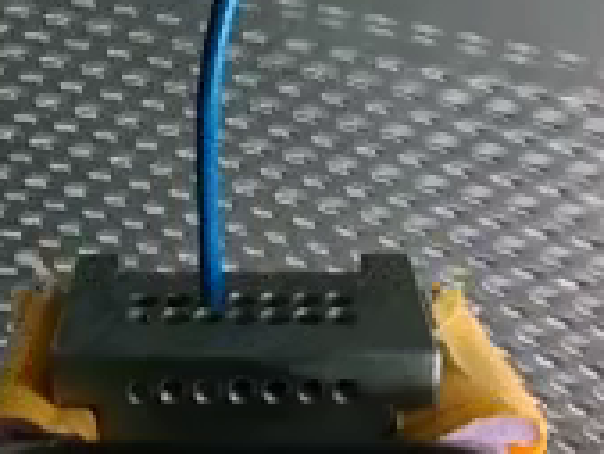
* **point (241, 205) camera depth:** 50 cm
* **point (562, 87) depth:** 46 cm
* **distance camera to point (452, 30):** 46 cm
